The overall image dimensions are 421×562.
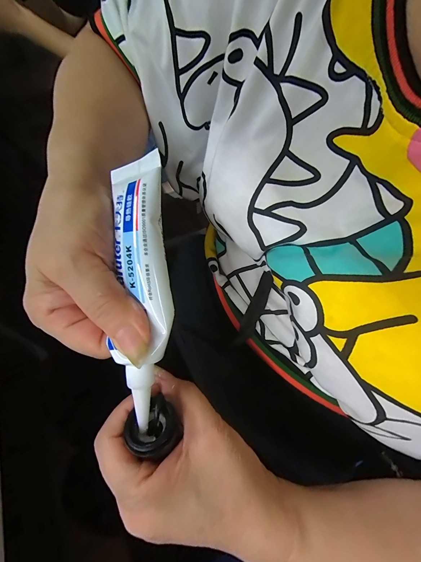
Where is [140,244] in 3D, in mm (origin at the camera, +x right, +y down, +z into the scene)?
(-35, -19, 126)

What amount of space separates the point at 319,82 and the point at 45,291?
0.651ft

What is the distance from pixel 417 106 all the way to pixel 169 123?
20.4cm

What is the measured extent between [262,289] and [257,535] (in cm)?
14.8

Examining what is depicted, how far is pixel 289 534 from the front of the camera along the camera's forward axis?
4.99 inches

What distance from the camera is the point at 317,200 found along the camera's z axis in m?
0.173

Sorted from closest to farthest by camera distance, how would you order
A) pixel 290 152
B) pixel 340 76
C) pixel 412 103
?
pixel 412 103, pixel 340 76, pixel 290 152

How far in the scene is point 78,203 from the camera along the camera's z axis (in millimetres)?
126

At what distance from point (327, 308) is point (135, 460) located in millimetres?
134

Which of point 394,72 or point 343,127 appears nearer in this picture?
point 394,72

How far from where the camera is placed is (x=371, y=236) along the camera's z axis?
0.509ft

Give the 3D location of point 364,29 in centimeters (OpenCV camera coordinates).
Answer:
(7.9, -12.9, 12.7)

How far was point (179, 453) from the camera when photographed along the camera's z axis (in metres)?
0.134

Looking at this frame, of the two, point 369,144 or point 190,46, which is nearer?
point 369,144

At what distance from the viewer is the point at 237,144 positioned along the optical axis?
19.3cm

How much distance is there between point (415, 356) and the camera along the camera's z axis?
0.118m

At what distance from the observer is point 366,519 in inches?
5.46

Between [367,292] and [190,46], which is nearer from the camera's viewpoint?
[367,292]

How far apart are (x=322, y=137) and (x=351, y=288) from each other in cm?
10.3

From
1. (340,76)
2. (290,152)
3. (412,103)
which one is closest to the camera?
(412,103)

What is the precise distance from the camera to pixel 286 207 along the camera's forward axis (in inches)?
6.98

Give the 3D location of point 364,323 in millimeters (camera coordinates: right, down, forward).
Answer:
(82, 23, 132)

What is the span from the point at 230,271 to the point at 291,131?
0.401 feet
